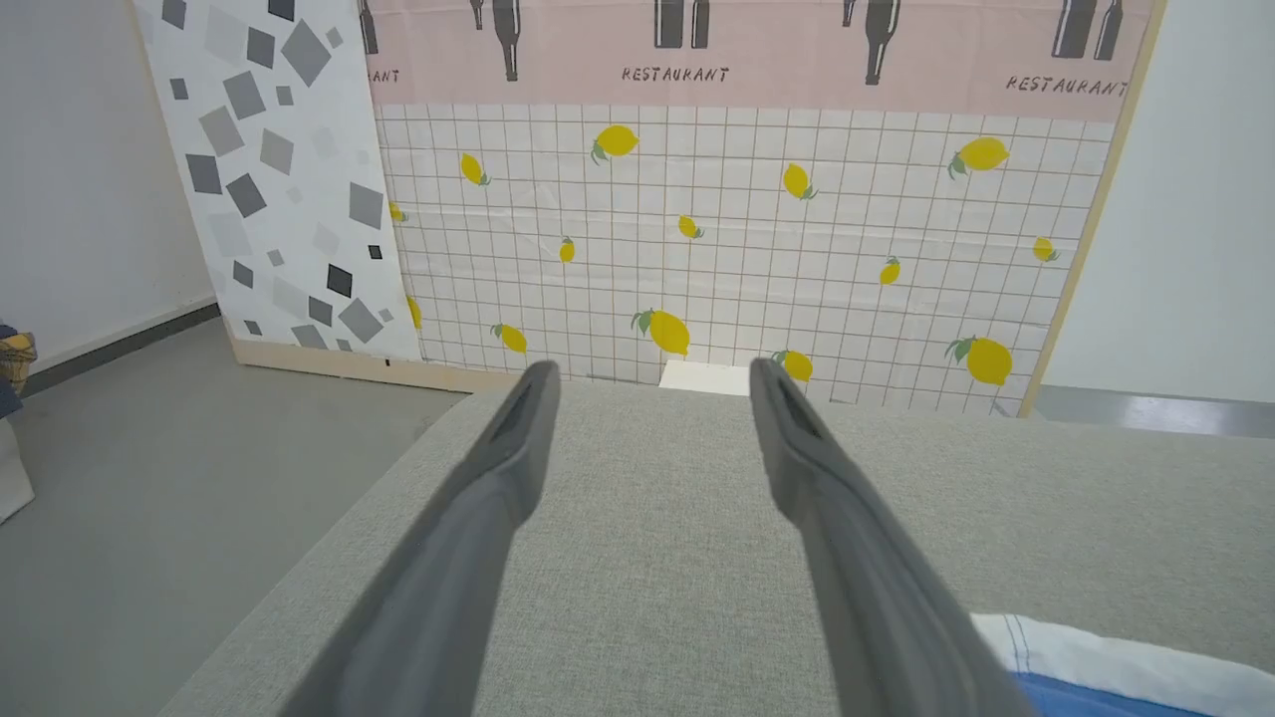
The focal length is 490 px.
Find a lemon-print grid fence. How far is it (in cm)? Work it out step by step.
Location: (772, 287)
Endpoints: (399, 240), (1069, 269)
Apparent size = √((1069 - 399)² + (269 - 240)²) = 671 px
Physical size ≈ 123.8 cm
Depth = focal length · physical size / apparent size = 490 · 123.8 / 671 = 90.4 cm
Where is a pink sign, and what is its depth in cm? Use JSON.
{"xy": [1024, 58], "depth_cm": 69.9}
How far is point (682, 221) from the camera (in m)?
0.894
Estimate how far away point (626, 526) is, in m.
0.313
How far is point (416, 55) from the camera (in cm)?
86.4
